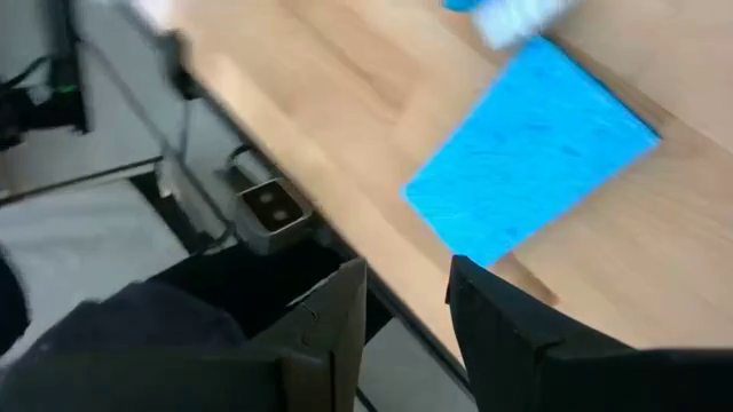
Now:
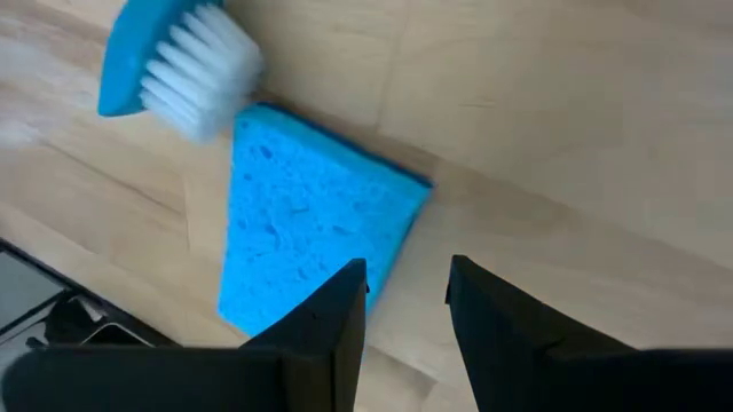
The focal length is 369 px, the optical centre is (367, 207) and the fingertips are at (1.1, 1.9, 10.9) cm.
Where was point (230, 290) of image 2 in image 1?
[427, 175]
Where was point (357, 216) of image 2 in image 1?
[592, 141]
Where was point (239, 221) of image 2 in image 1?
[477, 121]
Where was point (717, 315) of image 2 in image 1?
out of view
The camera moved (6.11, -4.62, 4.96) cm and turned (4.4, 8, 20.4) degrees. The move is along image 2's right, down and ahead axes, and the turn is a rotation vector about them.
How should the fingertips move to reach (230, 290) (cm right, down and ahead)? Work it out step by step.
In image 1: (427, 175)
Lens distortion: small
Without the rotation = (427, 175) rotated by (-4.4, -8, -20.4) degrees = (366, 193)
Parallax in x = 366 - 230 = 136 px
Pixels from centre = 366 - 367 = -1 px
Depth = (focal length * move right - pixels from centre * move ahead) / parallax = (369 * 6.11 - (-1) * 4.96) / 136 = (2254.59 - (-4.96)) / 136 = 2259.55 / 136 = 16.6 cm
Right of the camera = (x - centre x) * depth / focal length = (230 - 367) * 16.6 / 369 = -6.2 cm
Down from the camera = (y - centre y) * depth / focal length = (290 - 207) * 16.6 / 369 = 3.7 cm
From the fingertips = (right, down, depth) - fingertips = (-6.2, 3.7, 16.6) - (1.1, 1.9, 10.9) = (-7.3, 1.8, 5.7) cm
If I closed now, would that point be between the fingertips? no
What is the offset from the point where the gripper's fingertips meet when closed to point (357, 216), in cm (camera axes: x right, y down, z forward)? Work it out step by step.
In image 1: (592, 141)
Lens distortion: small
Without the rotation = (592, 141) rotated by (-4.4, -8, -20.4) degrees = (496, 113)
Parallax in x = 496 - 357 = 139 px
Pixels from centre = 496 - 367 = 129 px
Depth = (focal length * move right - pixels from centre * move ahead) / parallax = (369 * 6.11 - 129 * 4.96) / 139 = (2254.59 - 639.84) / 139 = 1614.75 / 139 = 11.6 cm
Right of the camera = (x - centre x) * depth / focal length = (357 - 367) * 11.6 / 369 = -0.3 cm
Down from the camera = (y - centre y) * depth / focal length = (216 - 207) * 11.6 / 369 = 0.3 cm
From the fingertips = (right, down, depth) - fingertips = (-0.3, 0.3, 11.6) - (1.1, 1.9, 10.9) = (-1.4, -1.6, 0.7) cm
If I closed now, would that point be between the fingertips? maybe
